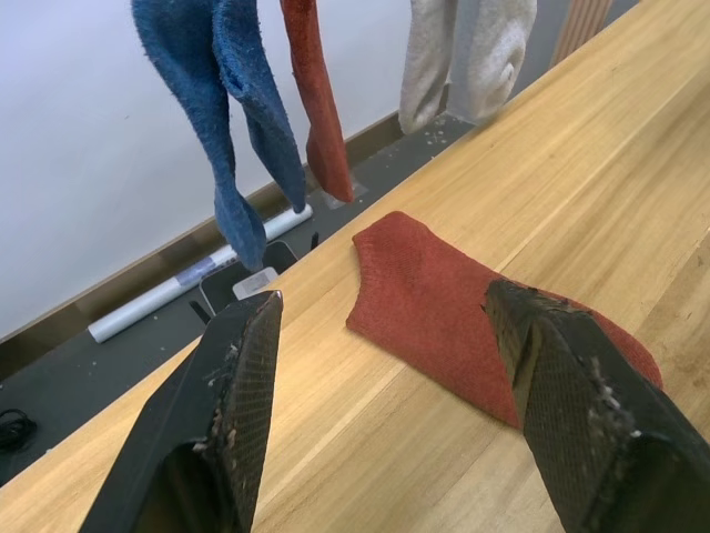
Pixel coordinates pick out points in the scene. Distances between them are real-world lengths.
Distance, point (240,332) to point (489,136)? No need to be exact. Reply in plain English.
Answer:
Somewhere around 35 centimetres.
Now find how far point (479,21) is from point (561,317). No need to be exact. Reply in plain English.
Answer:
26 centimetres or so.
how far is it point (156,47) to point (445,291)
No need to be exact. Reply in plain English.
Answer:
About 20 centimetres, straight-line.
Which is the more faraway one, point (479,21) or point (489,136)? Reply in plain English.
Answer:
I think point (489,136).
At what distance from the camera does point (156,47) appear? No need to be exact. Reply in plain English.
Answer:
The camera is 18 centimetres from point (156,47).
